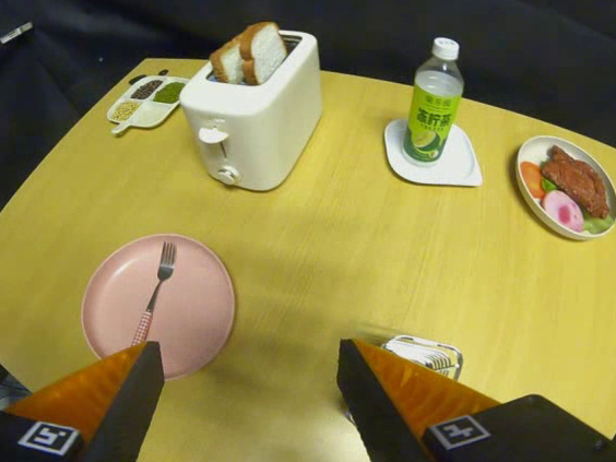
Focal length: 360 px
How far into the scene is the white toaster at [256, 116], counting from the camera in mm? 371 millimetres
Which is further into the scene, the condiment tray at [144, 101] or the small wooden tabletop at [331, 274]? the condiment tray
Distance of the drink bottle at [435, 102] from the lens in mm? 393 millimetres
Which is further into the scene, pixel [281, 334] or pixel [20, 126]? pixel [20, 126]
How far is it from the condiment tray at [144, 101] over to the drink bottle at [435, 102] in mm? 558 millimetres
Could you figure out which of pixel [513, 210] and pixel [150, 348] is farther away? pixel [513, 210]
